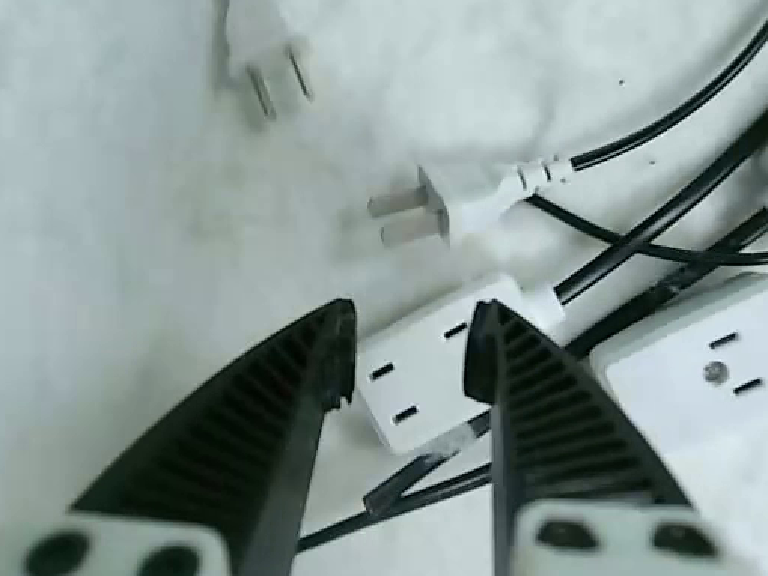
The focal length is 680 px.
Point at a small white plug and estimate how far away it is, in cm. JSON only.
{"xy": [461, 199], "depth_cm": 18.2}
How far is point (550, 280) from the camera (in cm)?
18.8
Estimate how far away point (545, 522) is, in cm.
7.8
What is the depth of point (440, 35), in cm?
19.3
